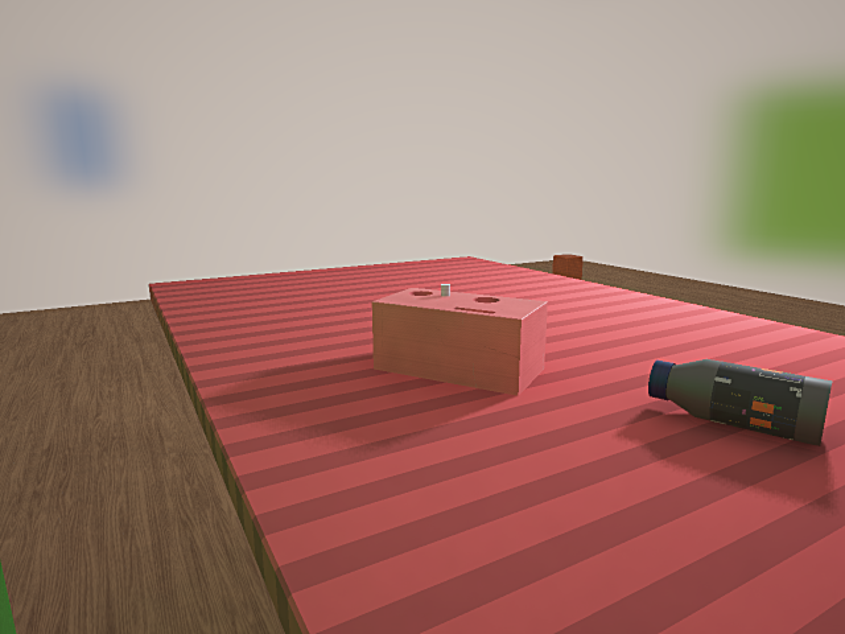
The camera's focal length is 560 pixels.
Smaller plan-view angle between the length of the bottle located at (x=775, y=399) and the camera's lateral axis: 38°
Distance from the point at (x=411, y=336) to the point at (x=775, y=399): 0.284 metres
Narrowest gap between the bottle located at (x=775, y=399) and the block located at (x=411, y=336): 0.099 metres
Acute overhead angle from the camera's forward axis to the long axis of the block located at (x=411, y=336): 62°
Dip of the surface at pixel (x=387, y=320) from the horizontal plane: 90°
